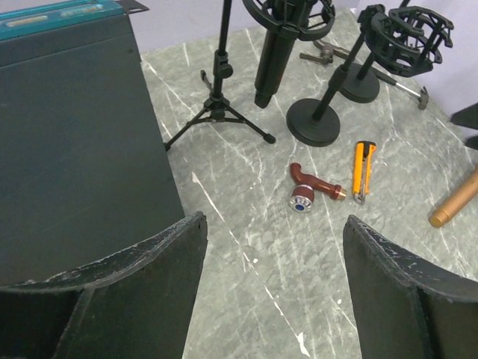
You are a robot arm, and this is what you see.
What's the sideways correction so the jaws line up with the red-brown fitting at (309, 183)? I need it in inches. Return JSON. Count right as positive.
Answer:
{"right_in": 1.6}
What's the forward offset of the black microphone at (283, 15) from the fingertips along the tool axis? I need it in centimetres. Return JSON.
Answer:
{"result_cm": 23.8}
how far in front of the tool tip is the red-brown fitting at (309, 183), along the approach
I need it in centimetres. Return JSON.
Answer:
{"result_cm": 26.5}
